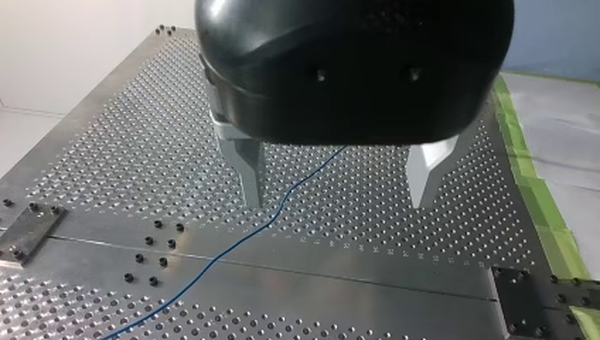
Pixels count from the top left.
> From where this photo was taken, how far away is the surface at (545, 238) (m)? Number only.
0.619
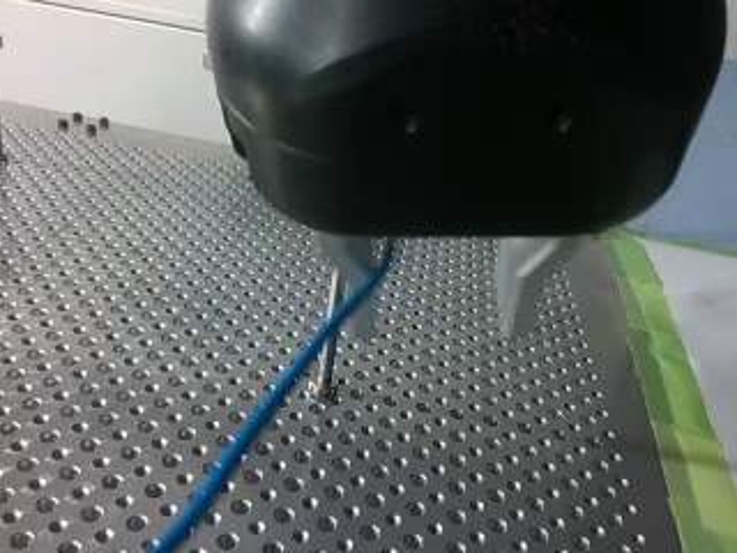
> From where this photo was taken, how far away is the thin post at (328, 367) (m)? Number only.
0.396
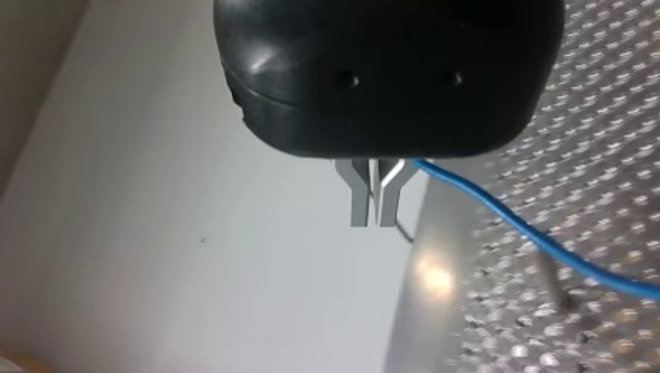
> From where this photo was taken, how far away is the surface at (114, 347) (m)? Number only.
1.448
